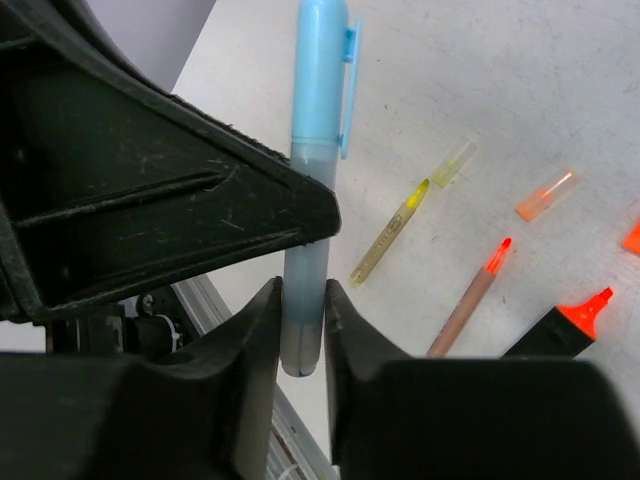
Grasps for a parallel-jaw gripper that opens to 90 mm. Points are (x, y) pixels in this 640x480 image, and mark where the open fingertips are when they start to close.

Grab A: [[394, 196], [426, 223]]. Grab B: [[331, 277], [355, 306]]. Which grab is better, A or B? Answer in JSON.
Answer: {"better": "A", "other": "misses"}

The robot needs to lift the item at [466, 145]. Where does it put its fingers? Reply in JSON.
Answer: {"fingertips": [[393, 201], [420, 225]]}

